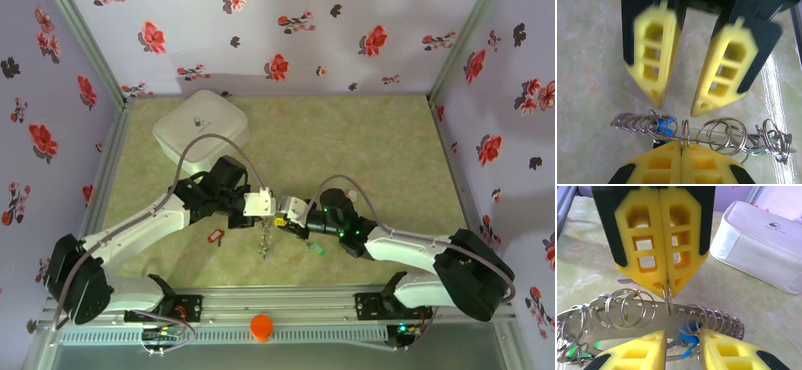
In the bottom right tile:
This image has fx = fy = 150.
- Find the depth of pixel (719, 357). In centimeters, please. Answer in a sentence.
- The range from the camera to pixel (719, 357) is 6.0 centimeters.
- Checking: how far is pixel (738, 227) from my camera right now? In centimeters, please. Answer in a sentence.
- From the viewpoint of this photo, pixel (738, 227) is 33.0 centimeters away.
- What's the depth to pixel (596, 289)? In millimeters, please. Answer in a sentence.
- Measured from the camera, pixel (596, 289) is 248 millimeters away.
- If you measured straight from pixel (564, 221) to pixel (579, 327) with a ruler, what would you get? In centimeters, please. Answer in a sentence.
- The real-world distance between pixel (564, 221) and pixel (579, 327) is approximately 38.0 centimeters.
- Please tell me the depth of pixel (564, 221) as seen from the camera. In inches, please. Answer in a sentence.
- The estimated depth of pixel (564, 221) from the camera is 13.9 inches.
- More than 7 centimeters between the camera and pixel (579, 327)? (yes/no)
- yes
